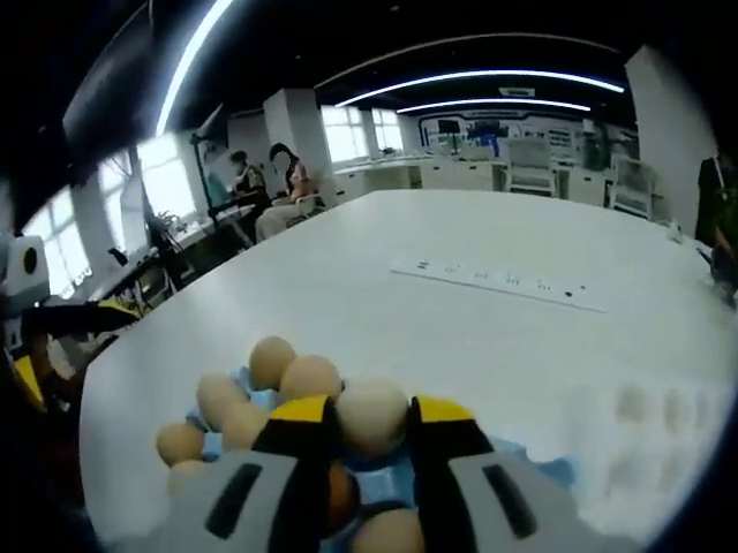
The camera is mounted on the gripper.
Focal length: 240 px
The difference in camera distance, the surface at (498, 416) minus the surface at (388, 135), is -536.7 centimeters.
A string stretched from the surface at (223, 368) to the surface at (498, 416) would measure 26.7 centimeters.
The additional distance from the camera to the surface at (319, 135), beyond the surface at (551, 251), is 341.1 centimeters.
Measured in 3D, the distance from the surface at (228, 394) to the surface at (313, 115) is 464.6 centimeters.
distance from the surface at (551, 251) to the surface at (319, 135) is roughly 450.1 centimeters
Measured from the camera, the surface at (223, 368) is 22.1 centimeters away.
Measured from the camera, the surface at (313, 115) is 345.7 centimeters away.
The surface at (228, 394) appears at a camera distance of 13.0 centimeters.
